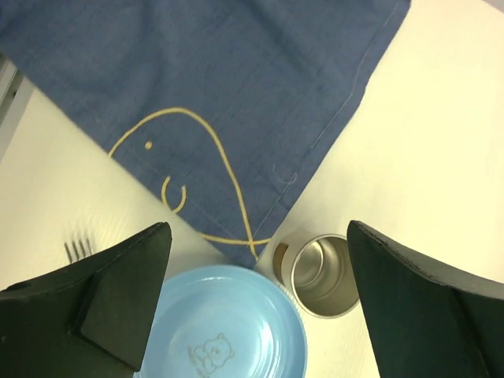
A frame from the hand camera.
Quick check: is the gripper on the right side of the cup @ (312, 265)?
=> no
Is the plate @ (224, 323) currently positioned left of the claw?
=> yes
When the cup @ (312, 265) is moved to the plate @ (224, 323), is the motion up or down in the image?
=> down
